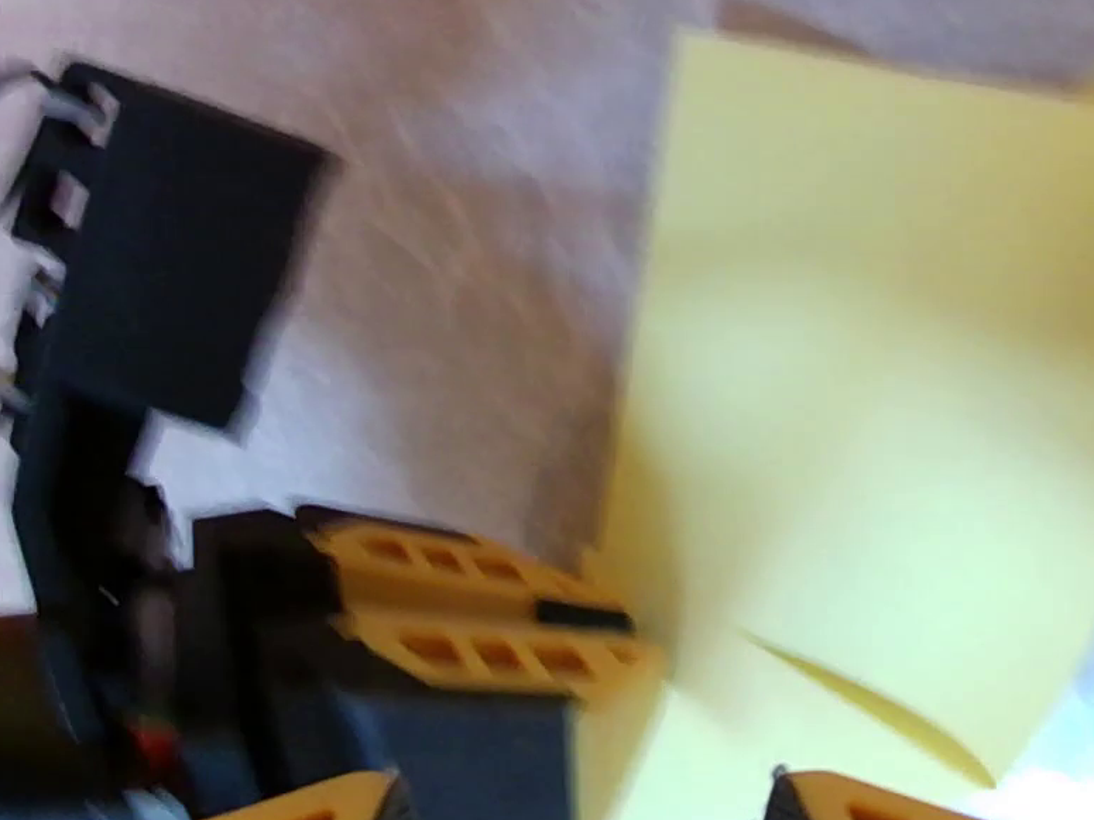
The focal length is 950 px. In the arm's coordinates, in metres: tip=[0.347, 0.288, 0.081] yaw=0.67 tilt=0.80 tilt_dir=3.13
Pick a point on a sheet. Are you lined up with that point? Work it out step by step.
Sheet: at (892, 387)
Spot straight below the gripper: (865, 596)
Error right in the picture ≈ 0.004 m
Error up in the picture ≈ 0.037 m
Picture right, in the arm's axes = (cos(yaw), sin(yaw)) = (cos(0.67), sin(0.67)) = (0.784, 0.621)
Picture up, in the arm's axes = (-sin(yaw), cos(yaw)) = (-0.621, 0.784)
Move = error right * picture right + error up * picture up = 0.004 * (0.784, 0.621) + 0.037 * (-0.621, 0.784) = (-0.020, 0.031) m
Target = tip + move = (0.347, 0.288) + (-0.020, 0.031) = (0.327, 0.319) m
Length of the move = sqrt((-0.020)^2 + 0.031^2) = 0.037 m
Lined up (within 0.02 m)? 0.037 >= 0.02, so no
